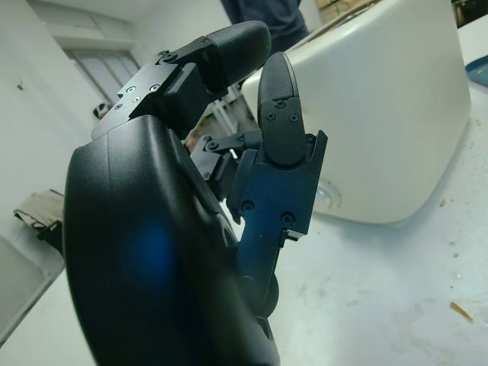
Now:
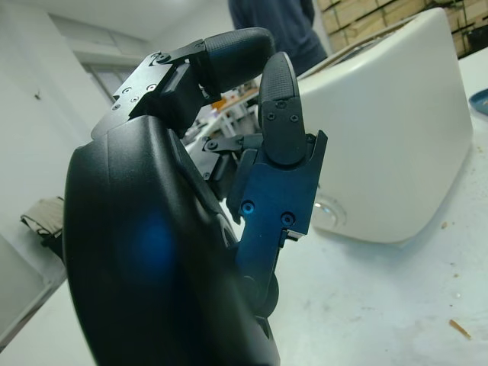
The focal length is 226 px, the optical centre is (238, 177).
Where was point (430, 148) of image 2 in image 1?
[429, 122]
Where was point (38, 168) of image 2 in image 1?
[27, 161]
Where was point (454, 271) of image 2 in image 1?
[454, 251]
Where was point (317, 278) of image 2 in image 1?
[312, 262]
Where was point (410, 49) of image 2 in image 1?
[408, 11]
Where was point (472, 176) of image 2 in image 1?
[471, 150]
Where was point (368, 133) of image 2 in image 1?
[364, 107]
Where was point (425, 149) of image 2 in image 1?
[424, 123]
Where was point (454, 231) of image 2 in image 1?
[453, 209]
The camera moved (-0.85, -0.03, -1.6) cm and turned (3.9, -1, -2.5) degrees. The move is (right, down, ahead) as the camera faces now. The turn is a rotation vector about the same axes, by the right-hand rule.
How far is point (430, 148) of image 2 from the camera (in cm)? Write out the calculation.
Same point in image 1: (429, 122)
Lens distortion: small
Corrected for the turn = (429, 122) rotated by (-3.9, 1, 2.5) degrees = (435, 146)
Shift in x = 435 - 430 = 5 px, too small to triangulate
Depth by eye ≈ 23.4 cm
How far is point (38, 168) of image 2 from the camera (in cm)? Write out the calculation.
Same point in image 1: (27, 161)
Lens distortion: small
Corrected for the turn = (27, 161) rotated by (-3.9, 1, 2.5) degrees = (36, 168)
Shift in x = 36 - 38 = -2 px, too small to triangulate
Depth by eye ≈ 160.4 cm
